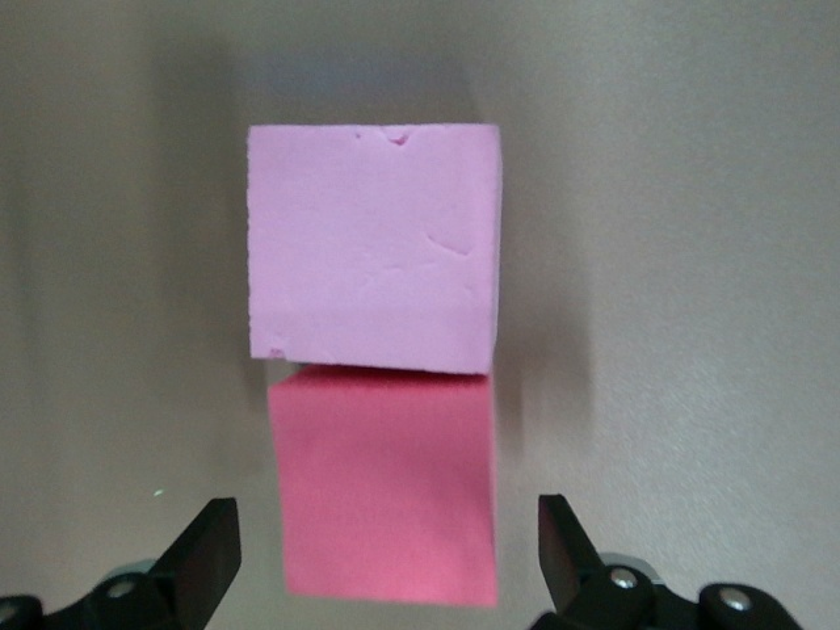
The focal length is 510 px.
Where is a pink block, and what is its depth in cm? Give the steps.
Location: (374, 222)
Endpoints: (250, 249), (498, 249)
Span in pixels = 498 - 250 = 248 px
Actual span: about 6.3 cm
Distance = focal length * actual span / span in pixels = 510 * 6.3 / 248 = 13.0 cm
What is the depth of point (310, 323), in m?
0.130
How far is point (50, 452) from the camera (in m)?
0.228
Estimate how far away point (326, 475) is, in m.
0.135
